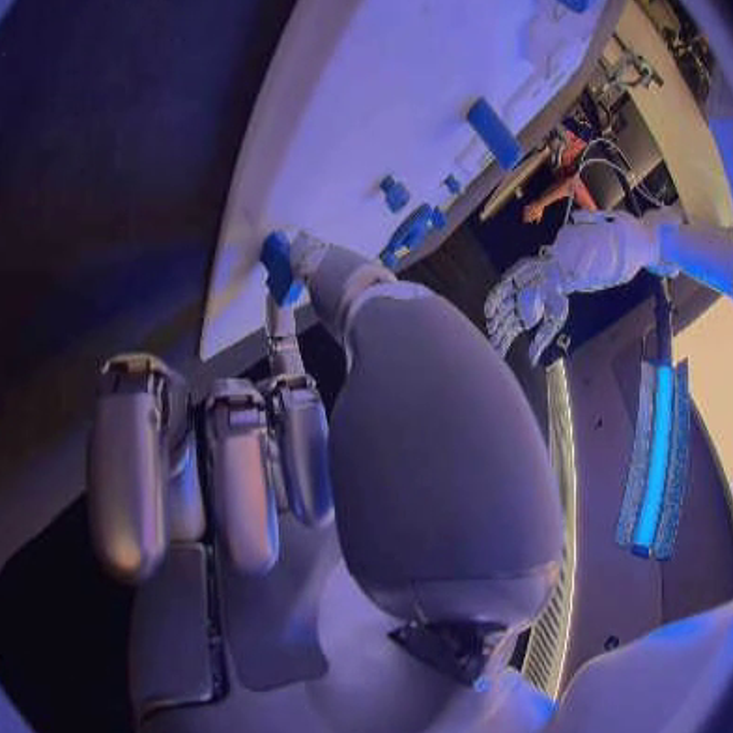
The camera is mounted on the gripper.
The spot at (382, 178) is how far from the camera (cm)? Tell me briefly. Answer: In this image, the depth of the spot at (382, 178) is roughly 12.5 centimetres.
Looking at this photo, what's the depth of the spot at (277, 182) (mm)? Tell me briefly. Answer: From where the picture was taken, the spot at (277, 182) is about 77 millimetres away.
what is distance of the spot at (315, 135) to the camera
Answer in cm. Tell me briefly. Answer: The spot at (315, 135) is at a depth of 6.8 centimetres.
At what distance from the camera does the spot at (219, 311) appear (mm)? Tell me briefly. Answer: Relative to the camera, the spot at (219, 311) sits at a depth of 129 millimetres.
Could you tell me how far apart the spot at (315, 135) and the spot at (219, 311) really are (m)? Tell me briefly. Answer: The straight-line distance between the spot at (315, 135) and the spot at (219, 311) is 0.098 metres.
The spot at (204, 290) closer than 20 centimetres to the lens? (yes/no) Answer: yes
